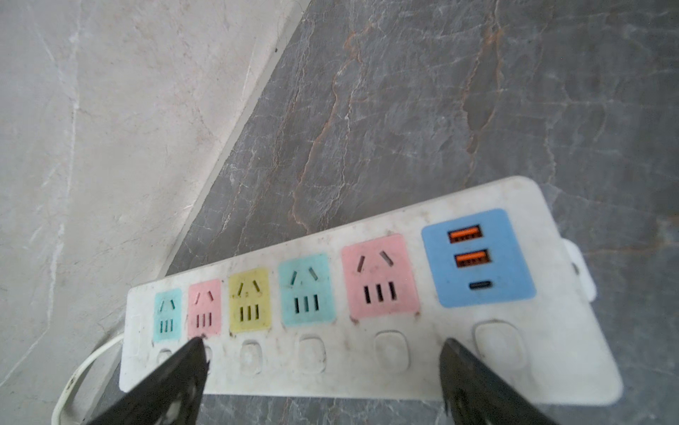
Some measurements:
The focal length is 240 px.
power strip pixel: 550,350
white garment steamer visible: 0.
